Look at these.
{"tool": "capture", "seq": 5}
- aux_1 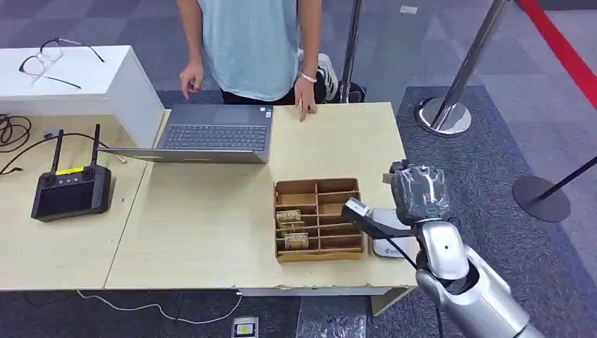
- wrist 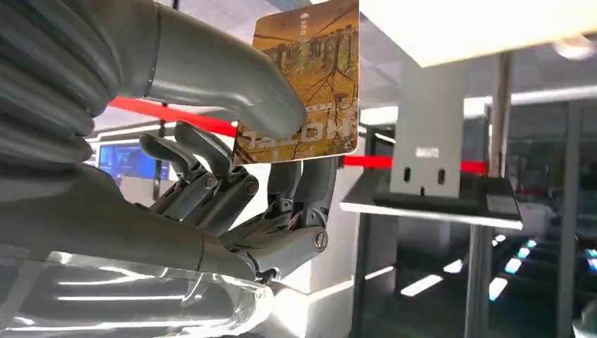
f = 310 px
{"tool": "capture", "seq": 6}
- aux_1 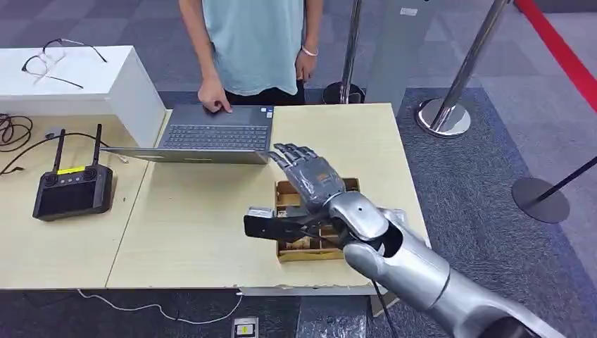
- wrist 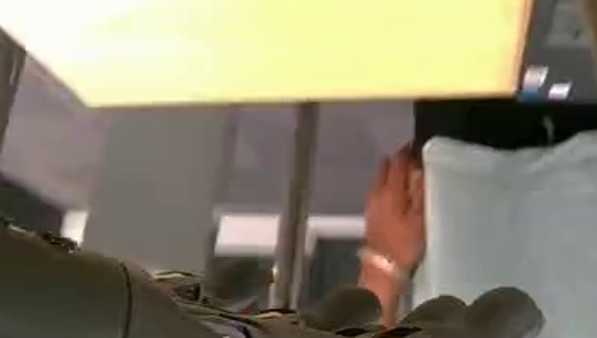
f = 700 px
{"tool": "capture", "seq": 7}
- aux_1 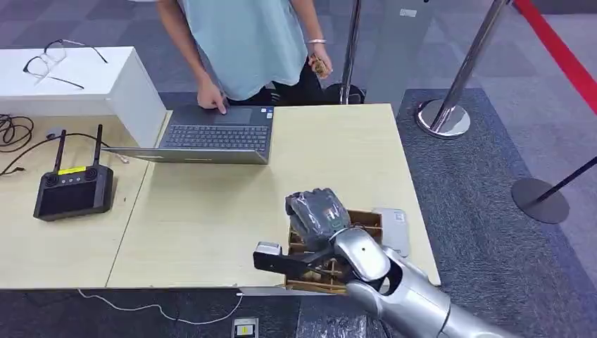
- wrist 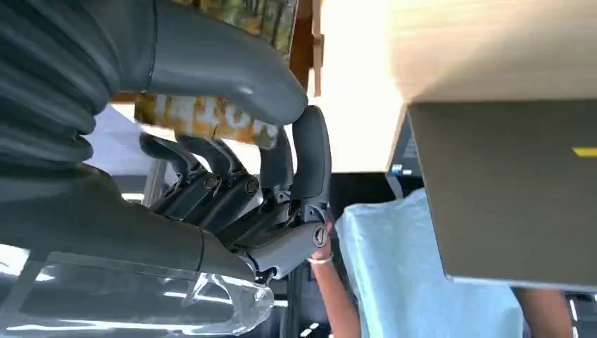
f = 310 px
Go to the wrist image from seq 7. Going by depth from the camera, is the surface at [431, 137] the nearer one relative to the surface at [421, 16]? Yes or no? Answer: No
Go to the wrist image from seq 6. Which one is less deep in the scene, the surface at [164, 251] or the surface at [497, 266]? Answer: The surface at [497, 266]
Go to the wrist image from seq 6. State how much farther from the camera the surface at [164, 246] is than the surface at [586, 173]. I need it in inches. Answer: 24.4 inches
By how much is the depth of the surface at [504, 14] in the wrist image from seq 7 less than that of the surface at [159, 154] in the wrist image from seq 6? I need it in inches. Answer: 38.9 inches
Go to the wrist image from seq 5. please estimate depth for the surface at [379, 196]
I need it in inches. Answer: 39.7 inches
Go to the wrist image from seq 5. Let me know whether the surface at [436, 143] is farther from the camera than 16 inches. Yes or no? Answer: Yes
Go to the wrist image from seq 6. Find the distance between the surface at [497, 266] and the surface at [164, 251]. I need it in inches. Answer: 28.7 inches
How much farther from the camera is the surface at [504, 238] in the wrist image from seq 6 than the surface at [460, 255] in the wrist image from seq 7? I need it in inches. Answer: 13.7 inches
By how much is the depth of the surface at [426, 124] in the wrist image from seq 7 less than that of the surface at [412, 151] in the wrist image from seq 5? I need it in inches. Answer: 25.6 inches
